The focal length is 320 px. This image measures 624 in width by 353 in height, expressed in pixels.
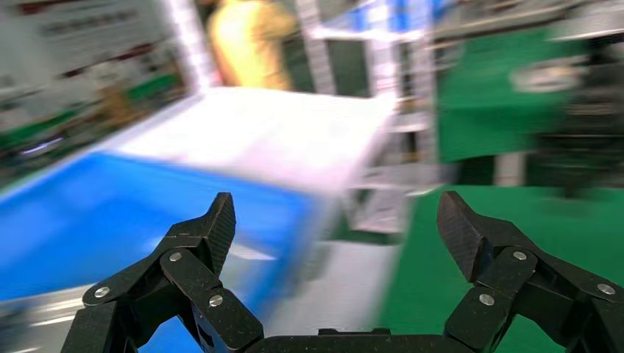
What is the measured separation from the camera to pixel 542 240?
0.586m

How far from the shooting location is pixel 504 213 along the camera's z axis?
2.194ft

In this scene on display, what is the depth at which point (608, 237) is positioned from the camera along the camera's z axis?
1.835ft

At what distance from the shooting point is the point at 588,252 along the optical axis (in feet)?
1.792

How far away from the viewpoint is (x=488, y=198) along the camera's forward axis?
0.718m
